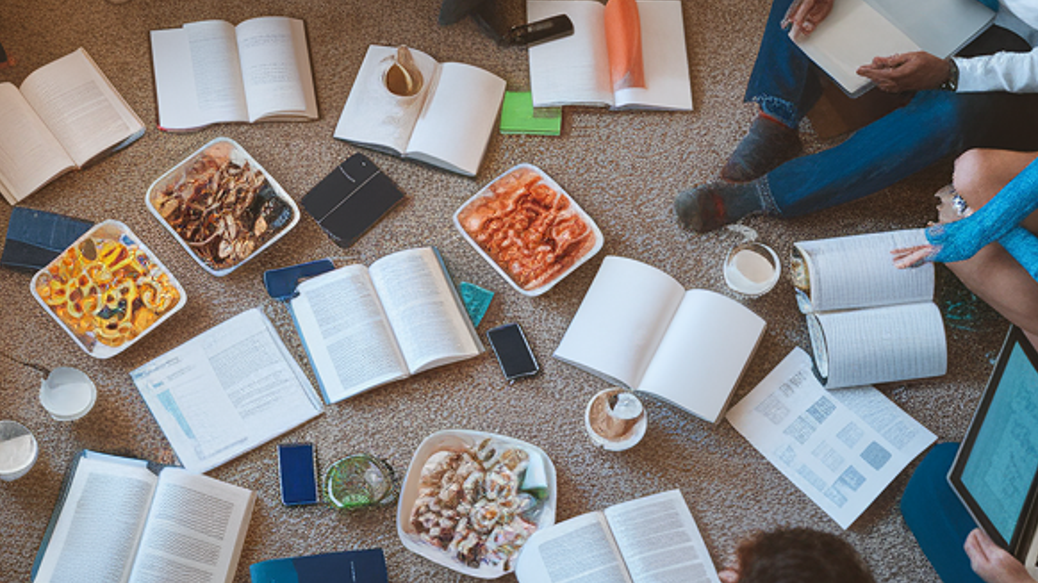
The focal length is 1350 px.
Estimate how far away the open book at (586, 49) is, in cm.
326.0
